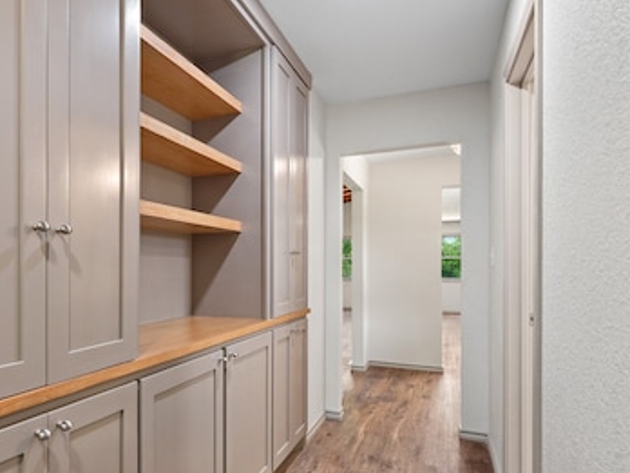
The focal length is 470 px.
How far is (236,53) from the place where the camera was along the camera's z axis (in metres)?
2.50

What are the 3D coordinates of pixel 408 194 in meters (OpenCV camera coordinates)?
(0.97, -0.45, 5.76)

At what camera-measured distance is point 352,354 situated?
18.1 feet

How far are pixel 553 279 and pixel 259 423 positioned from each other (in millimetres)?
1429

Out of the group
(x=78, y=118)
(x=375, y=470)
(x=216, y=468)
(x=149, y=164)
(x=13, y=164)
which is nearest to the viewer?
(x=13, y=164)

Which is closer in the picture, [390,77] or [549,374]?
[549,374]

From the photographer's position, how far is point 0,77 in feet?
2.90

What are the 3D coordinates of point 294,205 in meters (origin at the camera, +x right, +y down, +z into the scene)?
(-0.15, -0.18, 2.82)

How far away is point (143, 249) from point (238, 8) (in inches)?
44.9

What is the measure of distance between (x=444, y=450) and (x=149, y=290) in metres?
2.22

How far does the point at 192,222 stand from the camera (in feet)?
6.35

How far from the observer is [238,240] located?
242 cm

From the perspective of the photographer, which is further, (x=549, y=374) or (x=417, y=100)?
(x=417, y=100)

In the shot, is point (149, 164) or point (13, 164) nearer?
point (13, 164)

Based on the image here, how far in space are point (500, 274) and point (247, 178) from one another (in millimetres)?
1458

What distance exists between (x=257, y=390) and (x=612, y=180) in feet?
5.54

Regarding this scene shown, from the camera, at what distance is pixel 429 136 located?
372cm

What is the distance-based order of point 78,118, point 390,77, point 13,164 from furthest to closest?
point 390,77
point 78,118
point 13,164

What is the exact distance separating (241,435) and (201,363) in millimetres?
567

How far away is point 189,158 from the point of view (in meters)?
2.12

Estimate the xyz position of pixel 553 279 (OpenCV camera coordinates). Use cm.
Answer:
(63, 13, 149)

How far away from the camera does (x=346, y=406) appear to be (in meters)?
4.02

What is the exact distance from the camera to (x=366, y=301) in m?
5.73
